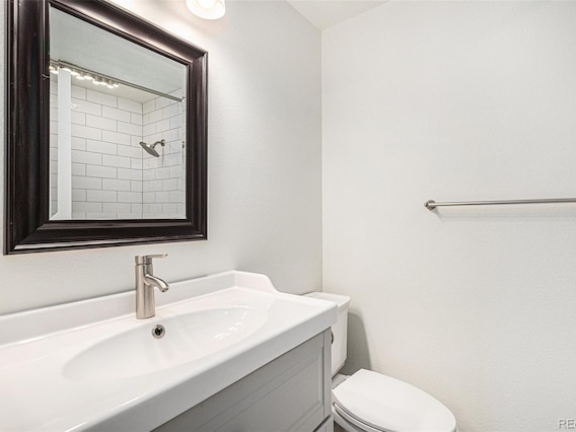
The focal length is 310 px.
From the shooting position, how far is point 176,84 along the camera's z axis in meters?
1.11

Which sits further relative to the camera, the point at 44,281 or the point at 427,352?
the point at 427,352

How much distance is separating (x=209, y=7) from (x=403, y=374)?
1821 millimetres

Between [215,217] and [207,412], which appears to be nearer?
[207,412]

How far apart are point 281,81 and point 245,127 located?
1.24ft

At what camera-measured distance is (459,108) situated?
1417mm

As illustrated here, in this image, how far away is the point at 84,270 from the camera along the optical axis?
0.88 metres

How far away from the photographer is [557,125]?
120 centimetres

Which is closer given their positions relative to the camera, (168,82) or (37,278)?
(37,278)

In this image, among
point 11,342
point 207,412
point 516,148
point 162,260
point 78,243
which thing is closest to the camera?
point 207,412

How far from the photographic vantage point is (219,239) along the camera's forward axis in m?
1.23

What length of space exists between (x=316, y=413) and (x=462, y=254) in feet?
3.20

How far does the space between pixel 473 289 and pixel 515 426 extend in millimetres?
580

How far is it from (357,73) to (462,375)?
1.61 metres

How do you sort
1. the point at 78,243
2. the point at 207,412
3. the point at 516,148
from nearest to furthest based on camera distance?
the point at 207,412
the point at 78,243
the point at 516,148

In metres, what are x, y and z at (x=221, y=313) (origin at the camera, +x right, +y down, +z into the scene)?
(-0.21, 0.30, 0.98)

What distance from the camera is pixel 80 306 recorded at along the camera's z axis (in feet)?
2.72

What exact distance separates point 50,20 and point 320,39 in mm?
1437

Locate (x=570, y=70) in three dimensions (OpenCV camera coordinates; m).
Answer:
(1.10, -0.57, 1.18)

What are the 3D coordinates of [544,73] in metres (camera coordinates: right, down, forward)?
(1.03, -0.57, 1.23)

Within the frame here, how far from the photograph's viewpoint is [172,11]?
108 cm

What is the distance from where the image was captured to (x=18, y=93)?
29.7 inches

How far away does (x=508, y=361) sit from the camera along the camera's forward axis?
1302mm
